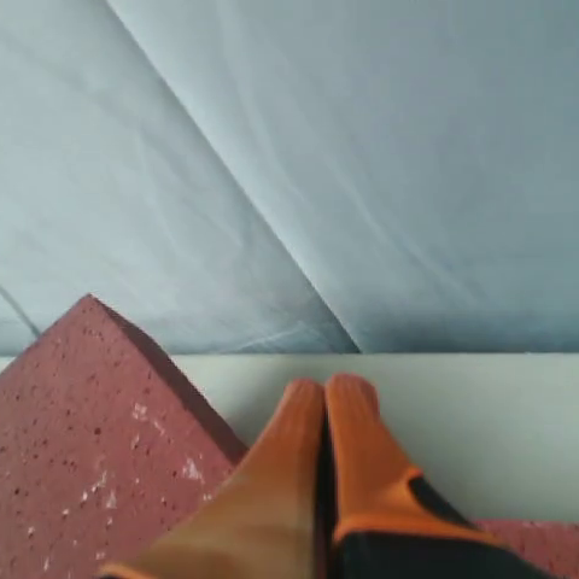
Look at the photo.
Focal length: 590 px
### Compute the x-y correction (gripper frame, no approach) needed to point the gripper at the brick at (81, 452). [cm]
8.7 cm to the left, then 6.6 cm down

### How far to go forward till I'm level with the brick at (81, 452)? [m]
Around 0.077 m

